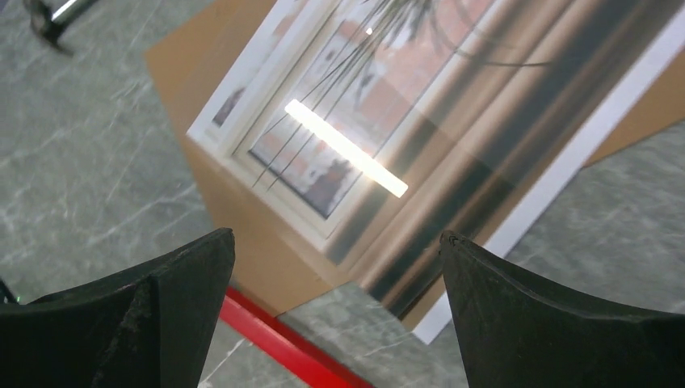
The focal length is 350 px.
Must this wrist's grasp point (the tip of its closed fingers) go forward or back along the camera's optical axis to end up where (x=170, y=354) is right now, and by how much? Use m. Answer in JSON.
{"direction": "back", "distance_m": 0.053}

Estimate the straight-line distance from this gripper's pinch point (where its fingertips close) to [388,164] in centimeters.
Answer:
15.8

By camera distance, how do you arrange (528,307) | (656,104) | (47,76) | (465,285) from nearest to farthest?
(528,307) < (465,285) < (656,104) < (47,76)

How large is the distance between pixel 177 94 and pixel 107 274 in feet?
0.676

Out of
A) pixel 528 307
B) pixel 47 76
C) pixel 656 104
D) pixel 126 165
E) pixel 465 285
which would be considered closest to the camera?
pixel 528 307

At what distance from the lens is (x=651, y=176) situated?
0.828 ft

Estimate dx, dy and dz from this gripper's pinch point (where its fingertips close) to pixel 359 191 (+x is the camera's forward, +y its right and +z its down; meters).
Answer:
(0.152, 0.015, -0.019)

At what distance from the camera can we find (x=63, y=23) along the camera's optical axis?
15.67 inches

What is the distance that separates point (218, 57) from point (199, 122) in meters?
0.066

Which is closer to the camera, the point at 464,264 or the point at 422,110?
the point at 464,264

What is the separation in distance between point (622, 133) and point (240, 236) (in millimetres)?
324

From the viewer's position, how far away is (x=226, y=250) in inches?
5.49

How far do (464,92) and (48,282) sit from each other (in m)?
0.483

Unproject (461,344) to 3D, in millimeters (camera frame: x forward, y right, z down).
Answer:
(121, 39, 53)

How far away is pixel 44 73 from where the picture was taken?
16.10 inches

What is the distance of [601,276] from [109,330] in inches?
11.91

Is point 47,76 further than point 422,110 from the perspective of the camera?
Yes

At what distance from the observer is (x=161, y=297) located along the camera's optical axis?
0.302 ft

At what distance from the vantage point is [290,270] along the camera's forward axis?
31.4 cm

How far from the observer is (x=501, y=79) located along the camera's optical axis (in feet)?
0.911

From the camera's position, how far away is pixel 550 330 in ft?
0.221

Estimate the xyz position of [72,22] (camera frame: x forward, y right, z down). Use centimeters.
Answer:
(40.1, -32.0, -19.7)

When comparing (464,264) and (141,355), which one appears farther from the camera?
(464,264)

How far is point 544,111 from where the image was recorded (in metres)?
0.269

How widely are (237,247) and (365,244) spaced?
123 mm

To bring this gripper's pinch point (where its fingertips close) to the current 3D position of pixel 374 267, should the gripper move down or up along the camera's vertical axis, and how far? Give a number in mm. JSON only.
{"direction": "down", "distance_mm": 45}

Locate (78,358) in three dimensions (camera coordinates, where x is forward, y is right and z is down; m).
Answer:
(0.064, -0.050, 0.031)
